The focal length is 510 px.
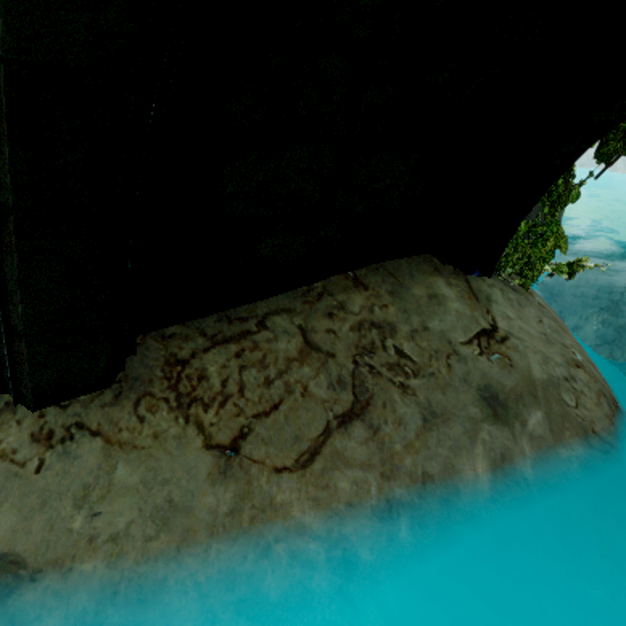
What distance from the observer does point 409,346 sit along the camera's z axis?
154 inches

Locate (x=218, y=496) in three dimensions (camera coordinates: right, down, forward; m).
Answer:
(-0.51, 1.03, 3.06)

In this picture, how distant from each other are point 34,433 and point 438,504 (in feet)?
7.87

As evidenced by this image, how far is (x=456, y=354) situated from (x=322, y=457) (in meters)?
1.34

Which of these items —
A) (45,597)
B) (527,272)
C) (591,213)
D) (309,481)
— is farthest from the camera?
(591,213)

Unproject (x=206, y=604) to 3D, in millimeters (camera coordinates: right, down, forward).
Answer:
(-505, 1451, 2734)

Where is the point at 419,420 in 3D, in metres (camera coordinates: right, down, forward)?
(0.76, 0.75, 3.57)

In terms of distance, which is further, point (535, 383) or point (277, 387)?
point (535, 383)

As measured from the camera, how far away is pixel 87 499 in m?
2.97

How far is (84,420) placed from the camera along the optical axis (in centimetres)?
319

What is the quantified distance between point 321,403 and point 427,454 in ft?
2.62

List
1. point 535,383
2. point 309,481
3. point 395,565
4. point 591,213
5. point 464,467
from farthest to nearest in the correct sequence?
point 591,213, point 535,383, point 464,467, point 309,481, point 395,565

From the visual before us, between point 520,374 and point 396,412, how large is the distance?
1186mm

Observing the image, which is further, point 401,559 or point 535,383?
point 535,383

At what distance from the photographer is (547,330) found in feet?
15.6

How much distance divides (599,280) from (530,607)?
2680cm

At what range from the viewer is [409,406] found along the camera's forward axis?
3.62 meters

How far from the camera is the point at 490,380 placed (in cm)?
387

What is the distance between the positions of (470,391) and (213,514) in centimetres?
196

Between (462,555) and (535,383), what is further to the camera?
(535,383)

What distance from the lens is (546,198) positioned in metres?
4.39

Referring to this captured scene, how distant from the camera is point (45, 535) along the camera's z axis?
112 inches

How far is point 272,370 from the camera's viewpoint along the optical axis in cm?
359
